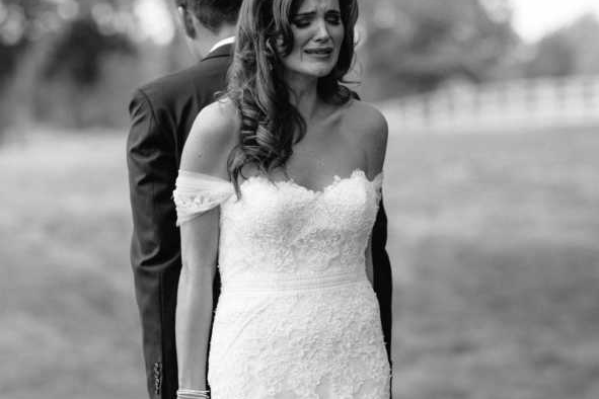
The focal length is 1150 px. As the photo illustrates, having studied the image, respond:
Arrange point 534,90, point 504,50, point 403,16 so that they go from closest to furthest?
1. point 403,16
2. point 534,90
3. point 504,50

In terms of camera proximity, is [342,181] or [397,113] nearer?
[342,181]

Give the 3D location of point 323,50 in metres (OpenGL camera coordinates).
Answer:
(0.07, 0.41, -3.18)

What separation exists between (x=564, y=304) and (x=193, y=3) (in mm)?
10746

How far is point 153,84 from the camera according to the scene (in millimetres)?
3534

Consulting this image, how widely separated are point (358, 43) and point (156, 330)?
1048 millimetres

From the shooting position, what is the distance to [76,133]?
2437 inches

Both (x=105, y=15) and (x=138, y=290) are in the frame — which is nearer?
(x=138, y=290)

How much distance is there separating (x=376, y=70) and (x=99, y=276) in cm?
4267

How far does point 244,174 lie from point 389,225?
12.8 m

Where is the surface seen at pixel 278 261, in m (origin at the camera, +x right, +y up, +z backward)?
(-0.06, -0.17, -3.18)

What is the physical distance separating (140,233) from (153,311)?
0.24 m

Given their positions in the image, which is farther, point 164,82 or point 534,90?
point 534,90

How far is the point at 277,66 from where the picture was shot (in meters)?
3.18

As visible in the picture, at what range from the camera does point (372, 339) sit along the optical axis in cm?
327

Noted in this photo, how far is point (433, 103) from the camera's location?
4029 cm

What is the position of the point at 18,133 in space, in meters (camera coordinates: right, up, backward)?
(-9.91, 2.35, -41.22)

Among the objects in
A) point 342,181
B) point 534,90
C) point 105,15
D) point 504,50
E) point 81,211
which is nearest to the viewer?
point 342,181

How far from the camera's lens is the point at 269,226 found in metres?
3.13

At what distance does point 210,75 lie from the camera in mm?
3573

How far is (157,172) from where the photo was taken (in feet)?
11.4

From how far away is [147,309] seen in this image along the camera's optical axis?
3.47 m

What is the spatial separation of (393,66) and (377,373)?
53.1m
